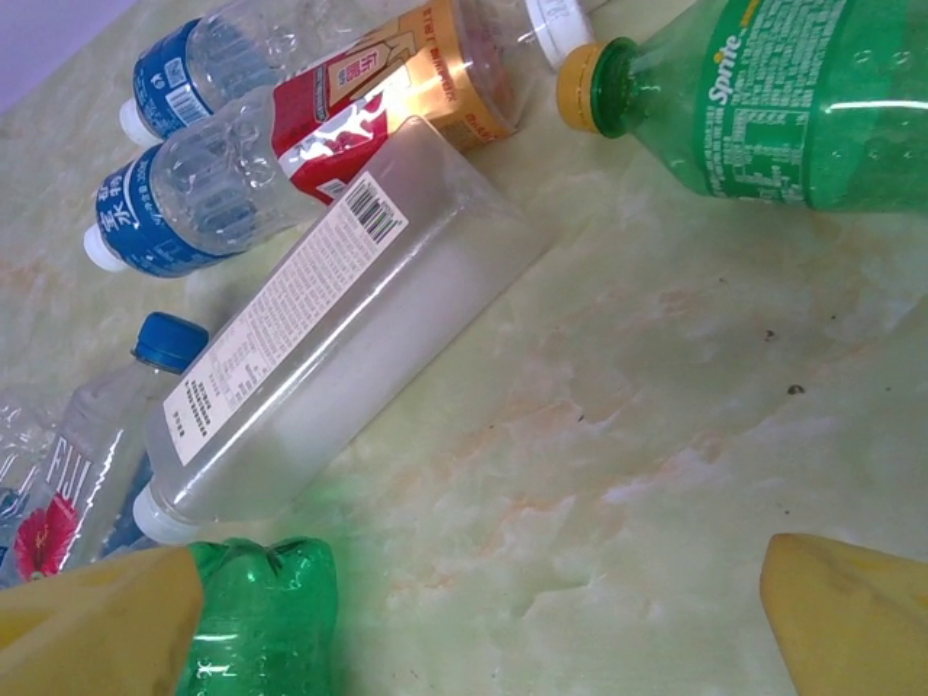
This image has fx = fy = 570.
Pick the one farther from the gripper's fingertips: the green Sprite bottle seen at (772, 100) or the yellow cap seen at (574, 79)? the yellow cap
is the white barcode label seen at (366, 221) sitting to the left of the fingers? yes
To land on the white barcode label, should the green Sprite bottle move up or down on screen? down
